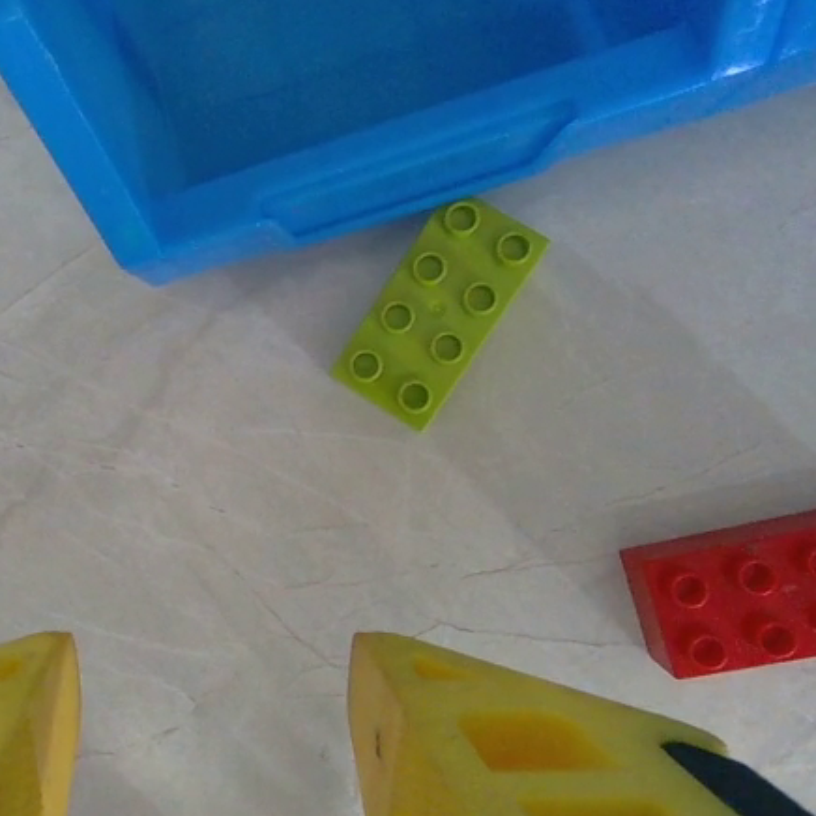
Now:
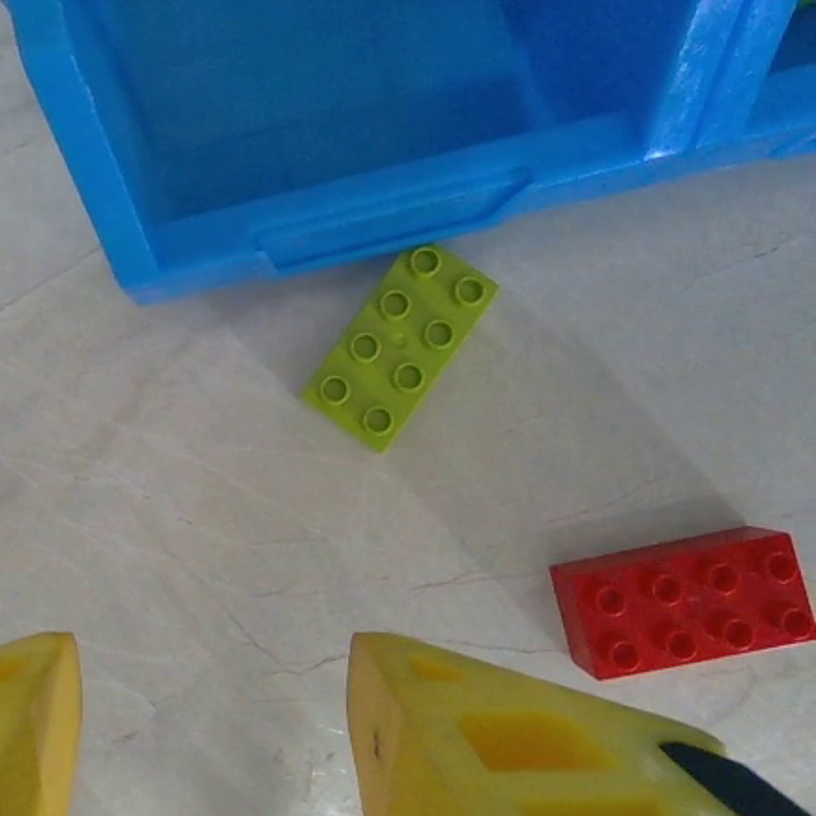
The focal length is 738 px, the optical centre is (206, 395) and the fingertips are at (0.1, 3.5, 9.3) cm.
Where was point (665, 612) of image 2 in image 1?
[756, 603]
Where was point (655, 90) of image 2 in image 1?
out of view
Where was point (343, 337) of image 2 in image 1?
[373, 308]
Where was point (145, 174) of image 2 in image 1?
[146, 146]
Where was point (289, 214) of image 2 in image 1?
[300, 176]
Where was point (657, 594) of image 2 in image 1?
[746, 582]
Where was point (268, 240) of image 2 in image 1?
[278, 206]
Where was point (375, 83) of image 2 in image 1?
[405, 23]
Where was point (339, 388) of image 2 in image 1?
[371, 363]
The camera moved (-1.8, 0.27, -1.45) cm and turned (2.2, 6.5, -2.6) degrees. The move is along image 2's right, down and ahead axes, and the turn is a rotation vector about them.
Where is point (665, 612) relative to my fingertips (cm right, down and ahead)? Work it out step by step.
In image 1: (756, 603)
Lens distortion: small
Without the rotation = (756, 603) rotated by (-2.2, -6.5, 2.6) degrees = (631, 639)
Parallax in x = 631 − 665 = -34 px
Pixels from centre = 631 − 206 = 425 px
Depth = (focal length × move right − pixels from centre × move ahead) / parallax = (738 × (-1.8) − 425 × (-1.45)) / (-34) = (-1328.4 − (-616.25)) / (-34) = -712.15 / (-34) = 20.9 cm
Right of the camera ≈ 13.2 cm
Down from the camera ≈ 6.3 cm
From the fingertips = (right, down, depth) − fingertips = (13.2, 6.3, 20.9) − (0.1, 3.5, 9.3) = (13.1, 2.8, 11.6) cm
Between the fingers? no
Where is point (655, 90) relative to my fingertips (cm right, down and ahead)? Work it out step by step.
In image 1: out of view, so can't triangulate
Estimated depth ≈ 17.7 cm
Right of the camera ≈ 10.9 cm
Down from the camera ≈ -7.4 cm
From the fingertips = (right, down, depth) − fingertips = (10.9, -7.4, 17.7) − (0.1, 3.5, 9.3) = (10.8, -10.9, 8.4) cm
Between the fingers? no
